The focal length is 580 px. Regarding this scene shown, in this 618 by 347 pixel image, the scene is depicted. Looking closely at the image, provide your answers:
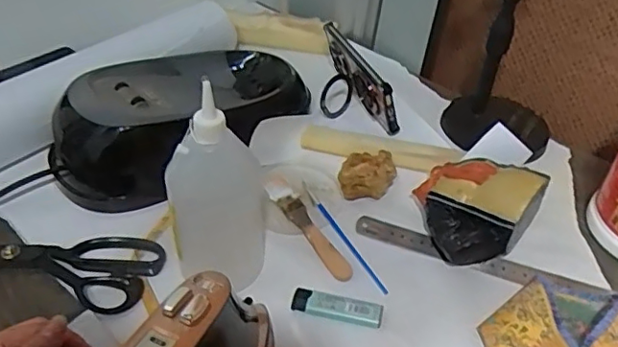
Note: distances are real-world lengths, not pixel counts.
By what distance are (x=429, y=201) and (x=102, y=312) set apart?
1.044ft

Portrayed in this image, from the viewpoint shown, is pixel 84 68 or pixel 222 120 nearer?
pixel 222 120

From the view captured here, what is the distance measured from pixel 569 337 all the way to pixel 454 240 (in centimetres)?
12.5

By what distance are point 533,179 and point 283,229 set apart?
0.239m

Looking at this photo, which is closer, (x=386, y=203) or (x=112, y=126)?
(x=112, y=126)

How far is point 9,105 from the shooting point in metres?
0.595

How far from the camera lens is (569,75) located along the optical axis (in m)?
0.712

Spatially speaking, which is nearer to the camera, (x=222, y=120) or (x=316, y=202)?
(x=222, y=120)

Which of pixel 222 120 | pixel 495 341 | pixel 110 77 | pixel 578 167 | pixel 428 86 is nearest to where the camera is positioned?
pixel 222 120

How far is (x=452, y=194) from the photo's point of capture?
0.555 metres

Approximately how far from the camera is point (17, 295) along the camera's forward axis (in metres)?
0.501

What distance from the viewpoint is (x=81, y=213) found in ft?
1.850

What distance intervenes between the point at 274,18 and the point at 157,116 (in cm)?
30.5

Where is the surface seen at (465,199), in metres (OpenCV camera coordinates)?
(0.149, 0.025, 0.547)

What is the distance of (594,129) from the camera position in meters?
0.711

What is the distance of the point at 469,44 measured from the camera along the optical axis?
0.774 meters

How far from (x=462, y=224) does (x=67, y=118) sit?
396mm

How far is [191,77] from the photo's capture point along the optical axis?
2.130 feet

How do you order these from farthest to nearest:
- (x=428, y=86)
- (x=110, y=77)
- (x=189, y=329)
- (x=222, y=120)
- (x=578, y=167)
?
(x=428, y=86) → (x=578, y=167) → (x=110, y=77) → (x=222, y=120) → (x=189, y=329)

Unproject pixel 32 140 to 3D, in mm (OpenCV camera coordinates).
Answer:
(-295, -35, 614)

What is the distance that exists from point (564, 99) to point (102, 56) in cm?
55.2

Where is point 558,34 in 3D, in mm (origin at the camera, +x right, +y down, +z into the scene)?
(304, -169, 704)

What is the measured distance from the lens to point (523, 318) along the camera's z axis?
1.631 ft
